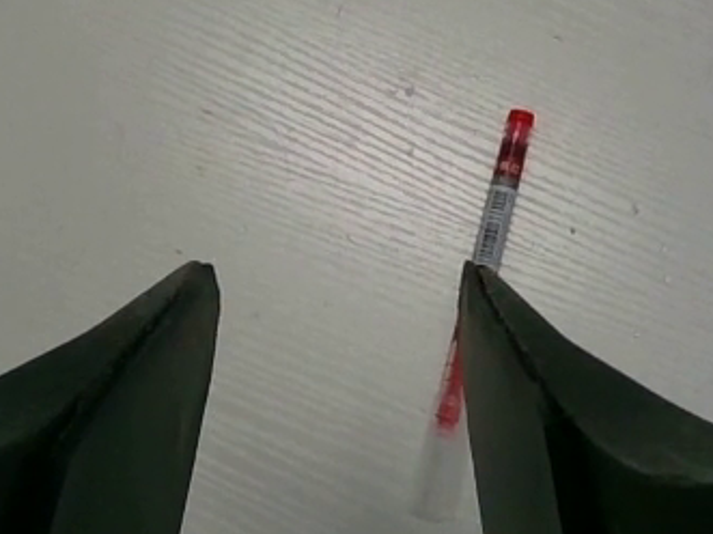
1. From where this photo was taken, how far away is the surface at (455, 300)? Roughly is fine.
about 30 centimetres
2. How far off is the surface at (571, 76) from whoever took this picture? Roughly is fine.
about 30 centimetres
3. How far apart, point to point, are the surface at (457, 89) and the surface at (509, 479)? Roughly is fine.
about 22 centimetres
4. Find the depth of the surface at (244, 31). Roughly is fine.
about 31 centimetres
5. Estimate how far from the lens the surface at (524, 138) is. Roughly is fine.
about 30 centimetres
